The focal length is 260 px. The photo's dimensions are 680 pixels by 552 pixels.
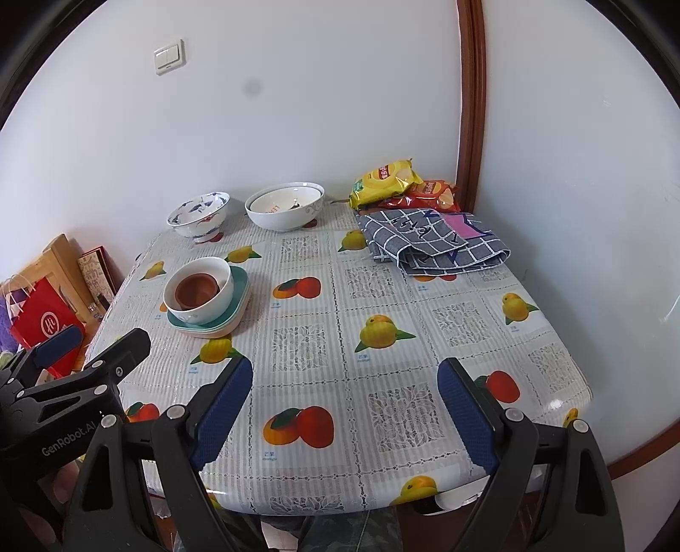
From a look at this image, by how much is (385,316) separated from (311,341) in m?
0.12

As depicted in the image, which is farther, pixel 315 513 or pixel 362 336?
pixel 362 336

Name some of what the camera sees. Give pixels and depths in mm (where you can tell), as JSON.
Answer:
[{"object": "red paper bag", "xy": [43, 323]}, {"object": "large white bowl", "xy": [285, 208]}, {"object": "folded checked cloth", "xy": [429, 242], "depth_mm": 482}, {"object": "blue-patterned bowl", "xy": [199, 215]}]

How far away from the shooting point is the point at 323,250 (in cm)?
52.9

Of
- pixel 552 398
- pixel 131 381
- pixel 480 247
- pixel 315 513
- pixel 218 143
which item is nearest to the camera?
pixel 315 513

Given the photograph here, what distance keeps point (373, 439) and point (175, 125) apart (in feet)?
2.70

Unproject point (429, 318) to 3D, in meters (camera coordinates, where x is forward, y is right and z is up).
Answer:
(0.384, 0.128, -0.044)

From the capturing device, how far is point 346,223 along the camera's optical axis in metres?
0.61

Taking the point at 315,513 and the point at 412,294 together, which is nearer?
the point at 315,513

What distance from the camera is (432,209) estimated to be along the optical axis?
0.54 metres

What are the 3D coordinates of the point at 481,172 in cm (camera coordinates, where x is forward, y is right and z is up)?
(64.4, 40.3, 34.8)

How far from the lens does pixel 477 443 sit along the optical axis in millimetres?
72

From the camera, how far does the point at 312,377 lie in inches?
12.59

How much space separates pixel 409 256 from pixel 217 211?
0.44m

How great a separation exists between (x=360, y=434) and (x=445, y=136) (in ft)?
2.54

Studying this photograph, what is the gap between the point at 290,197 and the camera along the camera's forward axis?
0.66 meters

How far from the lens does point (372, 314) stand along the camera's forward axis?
1.305 ft

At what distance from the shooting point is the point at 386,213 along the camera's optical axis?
1.773ft
